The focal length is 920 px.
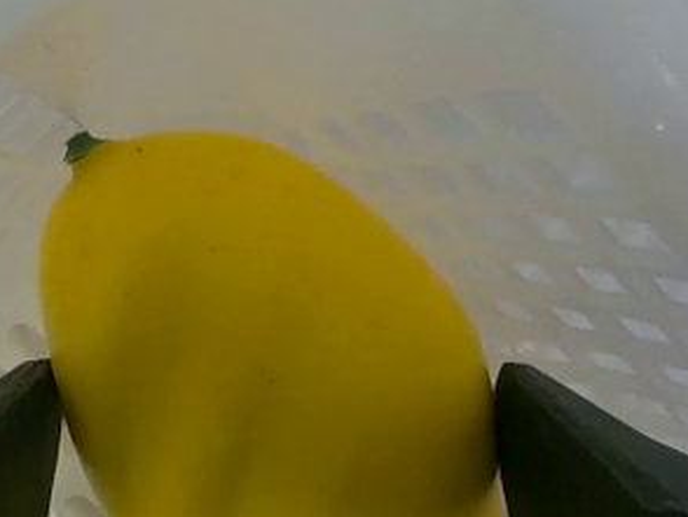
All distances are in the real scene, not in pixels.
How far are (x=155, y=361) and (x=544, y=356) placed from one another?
0.099 meters

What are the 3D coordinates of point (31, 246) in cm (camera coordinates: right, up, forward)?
(-5.7, 0.2, 16.5)

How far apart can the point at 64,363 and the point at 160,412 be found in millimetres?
17

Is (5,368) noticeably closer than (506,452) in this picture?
No

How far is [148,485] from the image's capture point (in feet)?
0.407

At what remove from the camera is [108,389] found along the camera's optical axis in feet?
0.402

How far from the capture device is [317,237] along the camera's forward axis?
121mm

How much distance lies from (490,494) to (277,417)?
3.8cm

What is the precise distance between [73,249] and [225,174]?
0.023m

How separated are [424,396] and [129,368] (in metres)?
0.040

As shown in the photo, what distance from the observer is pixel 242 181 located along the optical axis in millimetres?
119

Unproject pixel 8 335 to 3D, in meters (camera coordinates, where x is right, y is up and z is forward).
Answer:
(-0.064, -0.015, 0.170)

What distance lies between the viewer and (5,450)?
0.117 meters

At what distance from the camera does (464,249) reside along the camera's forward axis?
0.556 feet

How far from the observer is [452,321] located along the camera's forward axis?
132 millimetres

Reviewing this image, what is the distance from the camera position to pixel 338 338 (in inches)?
4.77

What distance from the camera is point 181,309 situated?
0.390ft

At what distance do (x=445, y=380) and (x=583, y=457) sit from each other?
0.086 ft

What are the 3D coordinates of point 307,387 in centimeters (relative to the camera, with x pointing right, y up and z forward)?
(-0.5, -1.7, 12.2)
